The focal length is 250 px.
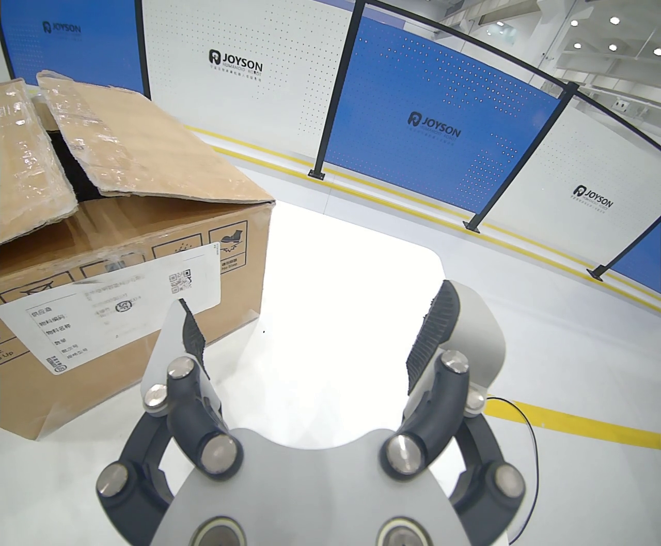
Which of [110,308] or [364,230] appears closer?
[110,308]

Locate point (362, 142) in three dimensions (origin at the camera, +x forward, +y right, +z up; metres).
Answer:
(1.991, 0.304, 1.049)

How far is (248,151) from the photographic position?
81.08 inches

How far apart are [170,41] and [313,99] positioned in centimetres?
111.4

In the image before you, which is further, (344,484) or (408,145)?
(408,145)

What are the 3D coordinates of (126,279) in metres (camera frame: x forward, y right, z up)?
(0.163, -0.131, -0.004)

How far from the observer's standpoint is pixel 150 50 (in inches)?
67.52

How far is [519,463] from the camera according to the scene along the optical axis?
88.7 cm

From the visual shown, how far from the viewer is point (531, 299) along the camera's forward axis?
1.732m

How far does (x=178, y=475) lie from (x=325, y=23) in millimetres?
2235

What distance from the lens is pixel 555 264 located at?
220.0 centimetres

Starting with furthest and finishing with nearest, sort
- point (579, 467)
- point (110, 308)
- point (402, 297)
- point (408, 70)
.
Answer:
point (408, 70) → point (579, 467) → point (402, 297) → point (110, 308)

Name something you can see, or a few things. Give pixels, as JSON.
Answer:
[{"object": "box", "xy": [130, 217]}]

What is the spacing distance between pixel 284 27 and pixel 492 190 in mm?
2013

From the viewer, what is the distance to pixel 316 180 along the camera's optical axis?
81.67 inches

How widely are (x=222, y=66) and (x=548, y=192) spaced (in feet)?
9.276

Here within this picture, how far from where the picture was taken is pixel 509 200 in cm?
214.7

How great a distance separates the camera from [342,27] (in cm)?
152.4
